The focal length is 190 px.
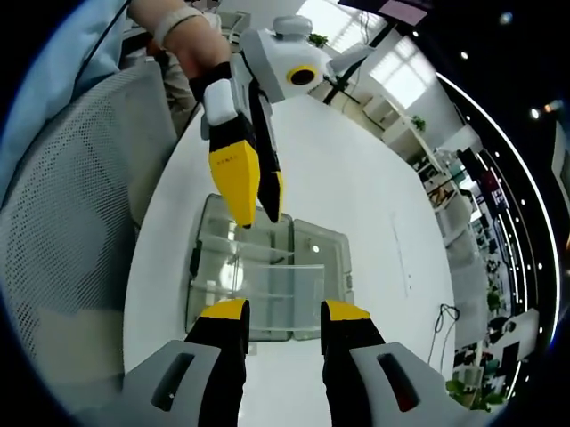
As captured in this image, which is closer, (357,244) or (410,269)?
(357,244)

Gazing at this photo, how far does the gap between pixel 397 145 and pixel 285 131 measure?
3644mm

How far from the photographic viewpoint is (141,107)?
0.163 m

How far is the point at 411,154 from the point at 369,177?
3.747 meters

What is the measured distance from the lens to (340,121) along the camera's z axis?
0.655m

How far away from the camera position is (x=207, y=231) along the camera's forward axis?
0.765 feet

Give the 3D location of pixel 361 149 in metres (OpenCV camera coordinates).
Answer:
(0.274, -0.250, 0.615)

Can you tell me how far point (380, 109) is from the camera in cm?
348.2

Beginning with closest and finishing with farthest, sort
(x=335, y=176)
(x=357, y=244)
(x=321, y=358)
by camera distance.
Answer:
(x=321, y=358), (x=357, y=244), (x=335, y=176)

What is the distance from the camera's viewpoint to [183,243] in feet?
0.694

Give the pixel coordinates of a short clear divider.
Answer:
(278, 278)

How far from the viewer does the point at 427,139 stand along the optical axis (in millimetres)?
4069

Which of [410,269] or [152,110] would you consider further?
[410,269]

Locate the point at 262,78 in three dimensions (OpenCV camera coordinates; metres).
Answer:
(-0.020, -0.121, 0.131)

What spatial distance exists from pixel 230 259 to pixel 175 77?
1079 mm

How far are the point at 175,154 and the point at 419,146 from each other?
13.775 ft

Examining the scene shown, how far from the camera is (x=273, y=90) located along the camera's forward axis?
0.494 ft

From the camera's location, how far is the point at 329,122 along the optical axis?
0.587m
